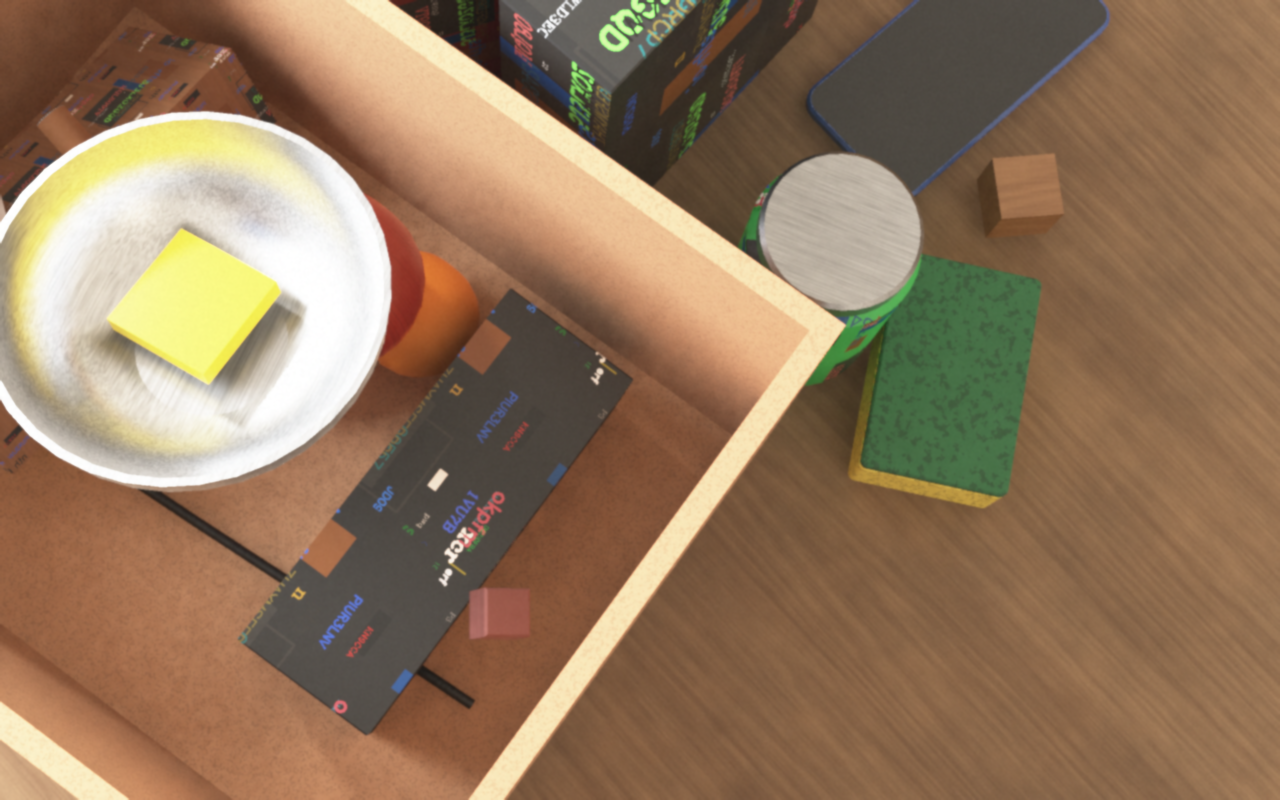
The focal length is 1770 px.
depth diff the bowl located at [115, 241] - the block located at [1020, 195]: -15.7 centimetres
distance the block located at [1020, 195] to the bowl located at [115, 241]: 43.6 centimetres
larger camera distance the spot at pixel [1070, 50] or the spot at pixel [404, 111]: The spot at pixel [1070, 50]
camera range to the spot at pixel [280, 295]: 73.4 centimetres
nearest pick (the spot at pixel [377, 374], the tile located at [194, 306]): The tile located at [194, 306]
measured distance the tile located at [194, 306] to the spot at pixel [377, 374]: 16.9 centimetres
